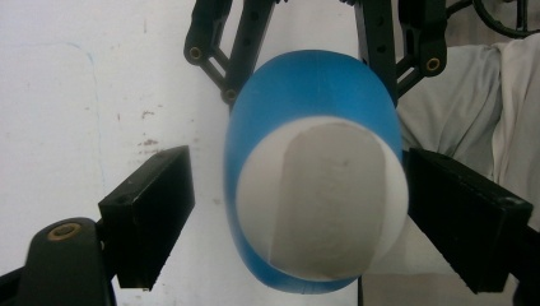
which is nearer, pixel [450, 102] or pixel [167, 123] That's pixel [167, 123].
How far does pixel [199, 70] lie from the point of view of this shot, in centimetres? About 31.0 centimeters from the camera.
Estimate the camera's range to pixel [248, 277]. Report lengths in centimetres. 32.7 centimeters or so.
